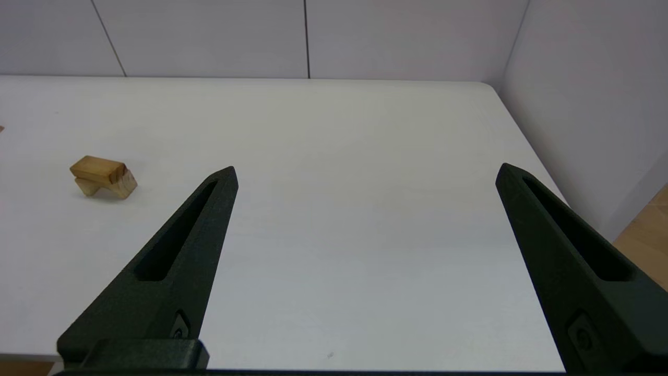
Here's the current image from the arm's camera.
From the viewpoint of this photo, the spot at pixel (x=514, y=216) is 0.111 meters away.
For the spot at pixel (x=330, y=292) versus the spot at pixel (x=356, y=133), closer to the camera is the spot at pixel (x=330, y=292).
The spot at pixel (x=113, y=263) lies at a distance from the spot at pixel (x=514, y=216) of about 0.393 meters.
The distance between the lens and the spot at pixel (x=151, y=135) is 0.550 meters.
